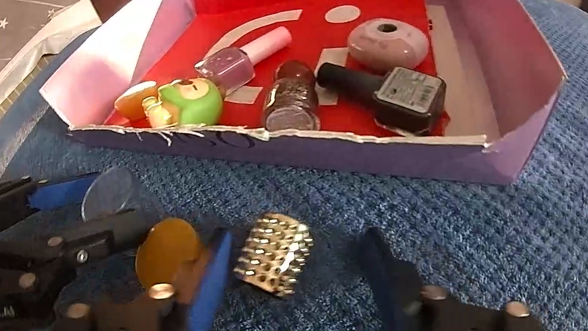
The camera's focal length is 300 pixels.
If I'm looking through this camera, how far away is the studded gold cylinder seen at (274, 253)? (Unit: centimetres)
10.6 cm from the camera.
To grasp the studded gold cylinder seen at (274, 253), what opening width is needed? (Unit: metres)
Approximately 0.025 m.
